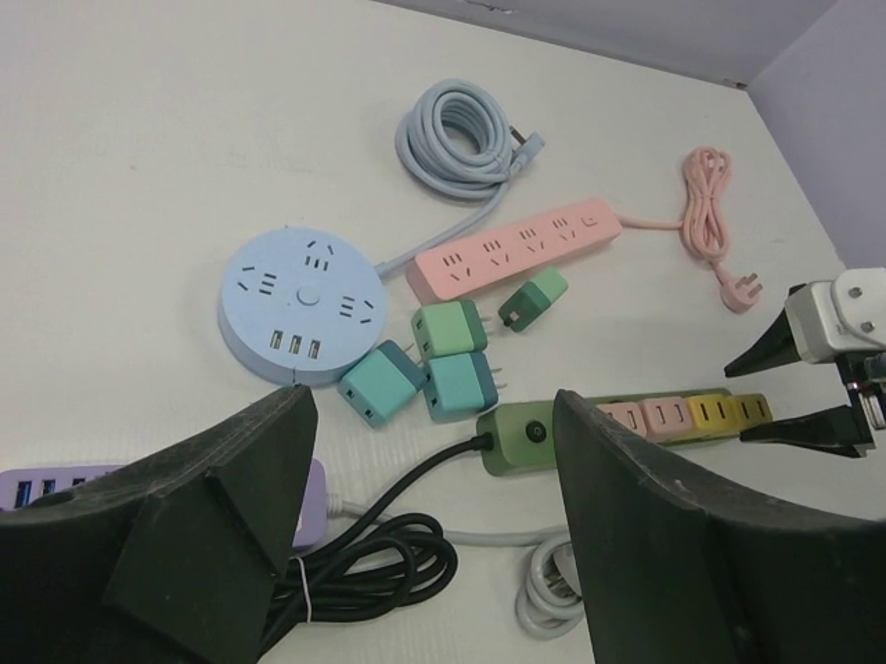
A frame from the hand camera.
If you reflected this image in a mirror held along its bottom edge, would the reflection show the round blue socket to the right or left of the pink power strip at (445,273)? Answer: Left
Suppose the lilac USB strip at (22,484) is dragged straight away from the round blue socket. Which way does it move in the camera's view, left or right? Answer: Left
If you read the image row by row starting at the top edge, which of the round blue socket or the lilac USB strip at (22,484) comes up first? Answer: The round blue socket
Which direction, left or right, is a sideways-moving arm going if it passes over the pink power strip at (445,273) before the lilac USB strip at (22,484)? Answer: Left
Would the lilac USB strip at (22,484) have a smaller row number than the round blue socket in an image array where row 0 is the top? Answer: No
